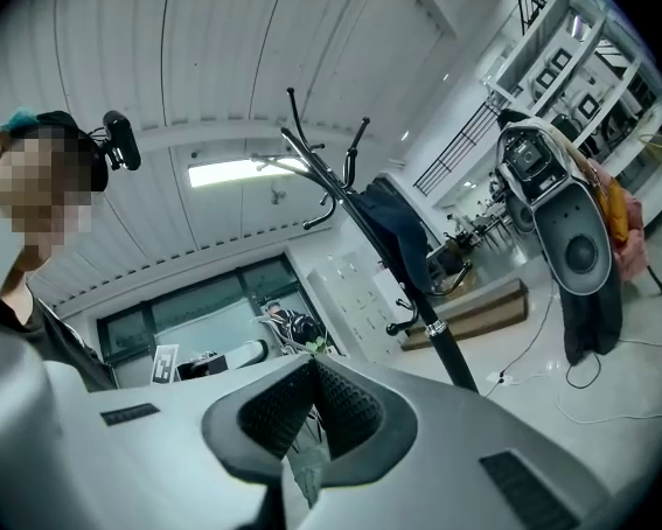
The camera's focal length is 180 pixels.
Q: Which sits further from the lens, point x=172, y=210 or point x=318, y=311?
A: point x=318, y=311
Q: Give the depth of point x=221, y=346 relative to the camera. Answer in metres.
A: 2.27 m
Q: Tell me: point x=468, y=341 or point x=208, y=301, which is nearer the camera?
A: point x=468, y=341
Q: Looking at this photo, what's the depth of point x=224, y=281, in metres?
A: 2.74 m
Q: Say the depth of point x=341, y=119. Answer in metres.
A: 1.79 m
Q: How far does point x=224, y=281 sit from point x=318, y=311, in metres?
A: 1.72 m
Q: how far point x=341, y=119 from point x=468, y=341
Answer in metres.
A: 3.04 m
